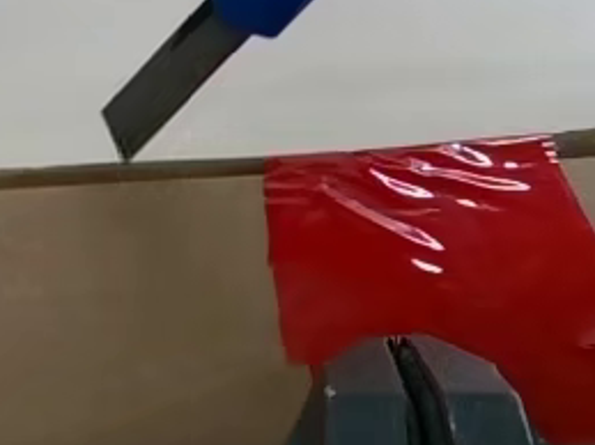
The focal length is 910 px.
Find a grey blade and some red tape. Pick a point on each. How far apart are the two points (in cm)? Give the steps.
Grey blade: pixel (207, 40), depth ≈ 14.0 cm
Red tape: pixel (467, 246), depth ≈ 12.6 cm
Offset in the image plane ≈ 5.1 cm
Depth offset = 14.0 − 12.6 = 1.4 cm
Straight-line distance = √(offset in the image plane² + depth offset²) = √(5.1² + 1.4²) = 5.3 cm
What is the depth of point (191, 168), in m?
0.14
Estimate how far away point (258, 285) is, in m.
0.12
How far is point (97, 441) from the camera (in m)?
0.10
